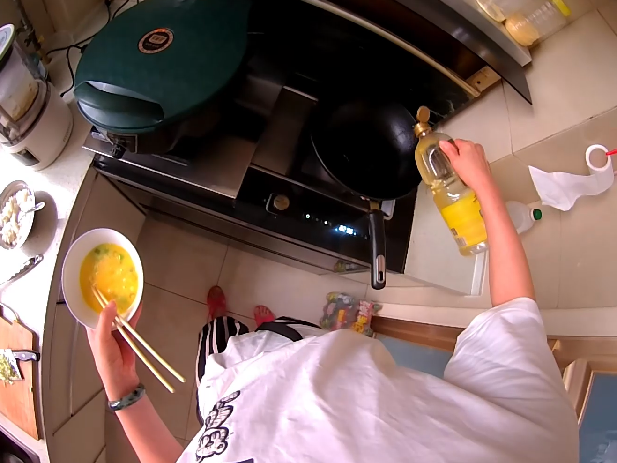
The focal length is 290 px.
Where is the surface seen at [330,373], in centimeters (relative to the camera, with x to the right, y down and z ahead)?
(2.4, 17.0, 31.5)

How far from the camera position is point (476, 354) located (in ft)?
1.052

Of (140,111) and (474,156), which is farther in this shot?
(474,156)

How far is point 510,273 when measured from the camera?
36.9 centimetres

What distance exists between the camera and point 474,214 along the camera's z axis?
1.550ft

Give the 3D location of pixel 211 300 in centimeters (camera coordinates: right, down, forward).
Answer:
(-46.9, 32.7, 130.7)

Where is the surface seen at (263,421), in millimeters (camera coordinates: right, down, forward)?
(-51, 195, 249)

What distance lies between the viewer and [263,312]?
4.580 ft

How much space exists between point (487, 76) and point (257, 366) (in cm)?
84.4

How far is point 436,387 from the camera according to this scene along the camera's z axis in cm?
26.4

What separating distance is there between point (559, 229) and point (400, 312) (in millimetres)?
726

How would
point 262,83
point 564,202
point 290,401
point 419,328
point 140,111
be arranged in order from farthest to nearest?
point 419,328, point 262,83, point 564,202, point 140,111, point 290,401

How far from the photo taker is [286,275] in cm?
142.9

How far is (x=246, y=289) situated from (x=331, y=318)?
0.451m

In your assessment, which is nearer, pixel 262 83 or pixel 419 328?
pixel 262 83

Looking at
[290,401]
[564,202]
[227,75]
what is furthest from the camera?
[564,202]

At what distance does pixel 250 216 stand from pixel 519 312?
929mm

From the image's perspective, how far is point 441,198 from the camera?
0.523 metres

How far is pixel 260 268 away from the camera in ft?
4.673

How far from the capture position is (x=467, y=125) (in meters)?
0.723

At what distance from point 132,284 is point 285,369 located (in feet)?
0.814

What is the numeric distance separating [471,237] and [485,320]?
7.17 inches
